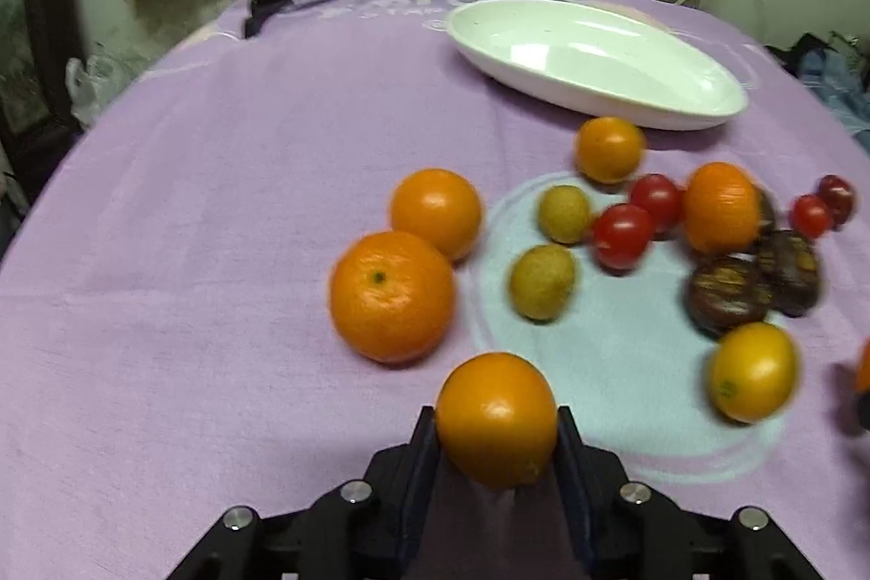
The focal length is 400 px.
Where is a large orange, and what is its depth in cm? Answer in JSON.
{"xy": [390, 299], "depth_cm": 11.8}
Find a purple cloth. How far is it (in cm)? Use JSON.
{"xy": [161, 370], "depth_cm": 12.3}
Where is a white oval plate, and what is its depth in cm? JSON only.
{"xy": [579, 57], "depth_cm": 30.0}
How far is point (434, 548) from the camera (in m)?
0.106
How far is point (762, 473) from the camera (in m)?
0.124
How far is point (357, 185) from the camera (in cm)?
18.5
